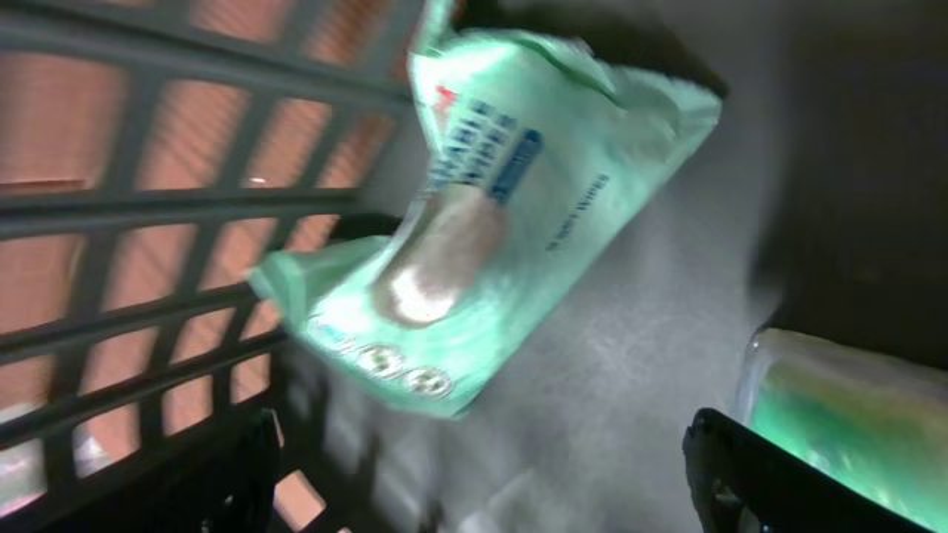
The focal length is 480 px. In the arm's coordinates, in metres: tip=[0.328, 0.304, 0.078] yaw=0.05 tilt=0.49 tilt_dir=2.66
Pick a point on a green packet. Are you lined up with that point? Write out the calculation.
Green packet: at (565, 132)
Going straight down, the gripper lands at: (552, 342)
Error right in the image ≈ 0.008 m
Error up in the image ≈ 0.060 m
Image right, in the arm's axes = (cos(yaw), sin(yaw)) = (cos(0.05), sin(0.05)) = (0.999, 0.050)
Image up, in the arm's axes = (-sin(yaw), cos(yaw)) = (-0.050, 0.999)
Move = error right × image right + error up × image up = 0.008 × (0.999, 0.050) + 0.060 × (-0.050, 0.999) = (0.005, 0.060) m
Target = tip + move = (0.328, 0.304) + (0.005, 0.060) = (0.333, 0.364) m
Length of the move = √(0.005² + 0.060²) = 0.060 m
Lined up (within 0.02 m)? 0.060 ≥ 0.02, so no
